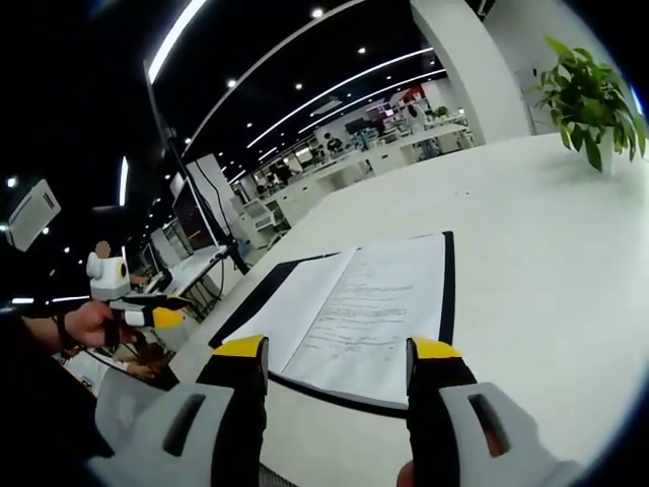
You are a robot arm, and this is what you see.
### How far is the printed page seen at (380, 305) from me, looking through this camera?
The camera is 28.2 centimetres from the printed page seen at (380, 305).

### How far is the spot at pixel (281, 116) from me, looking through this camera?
The camera is 450.9 centimetres from the spot at pixel (281, 116).

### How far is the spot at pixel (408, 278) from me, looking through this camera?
The camera is 30.2 centimetres from the spot at pixel (408, 278).

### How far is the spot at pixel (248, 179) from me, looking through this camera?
The camera is 521.7 centimetres from the spot at pixel (248, 179).

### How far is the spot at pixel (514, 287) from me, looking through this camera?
The camera is 18.8 centimetres from the spot at pixel (514, 287).

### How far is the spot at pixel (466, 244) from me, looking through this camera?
The camera is 30.3 centimetres from the spot at pixel (466, 244).

